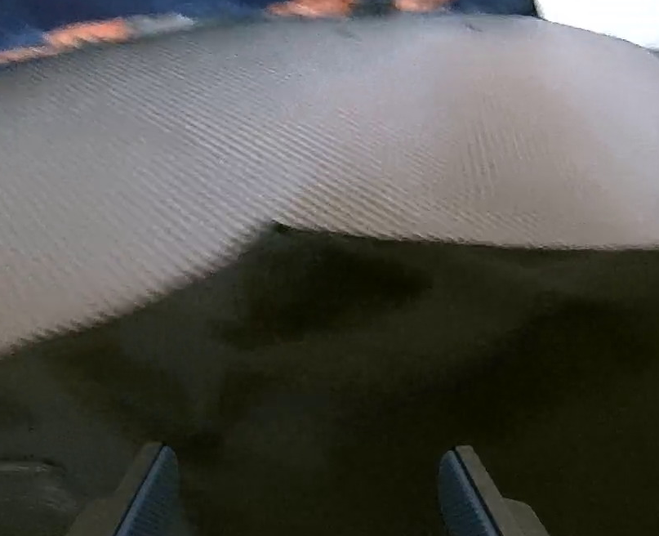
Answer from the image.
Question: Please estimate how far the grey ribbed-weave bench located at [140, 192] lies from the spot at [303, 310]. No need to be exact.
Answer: Approx. 0.11 m.

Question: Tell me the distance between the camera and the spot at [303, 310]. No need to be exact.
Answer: Approx. 0.18 m.

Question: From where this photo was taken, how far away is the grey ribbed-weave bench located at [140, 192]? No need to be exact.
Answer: Approx. 0.23 m.

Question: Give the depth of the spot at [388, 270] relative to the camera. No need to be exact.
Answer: Approx. 0.19 m.

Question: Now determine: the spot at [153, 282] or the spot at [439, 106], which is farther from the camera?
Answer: The spot at [439, 106].

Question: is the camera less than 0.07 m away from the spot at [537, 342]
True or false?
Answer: False.

